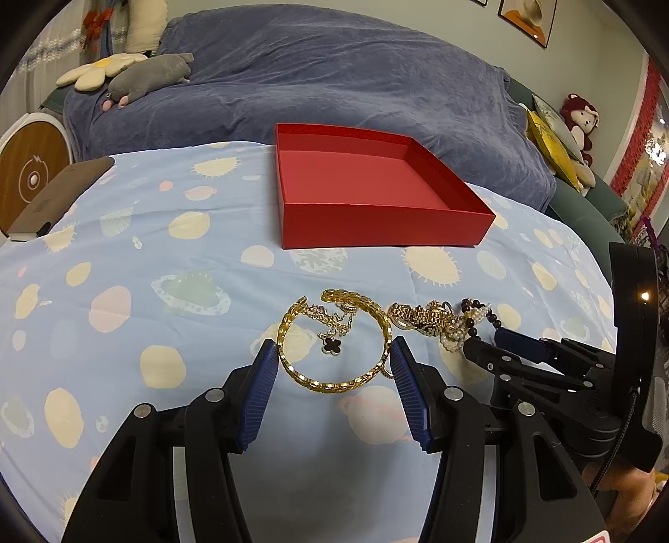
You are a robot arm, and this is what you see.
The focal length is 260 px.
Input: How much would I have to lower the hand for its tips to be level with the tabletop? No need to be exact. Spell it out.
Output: four centimetres
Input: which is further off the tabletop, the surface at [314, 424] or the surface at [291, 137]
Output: the surface at [291, 137]
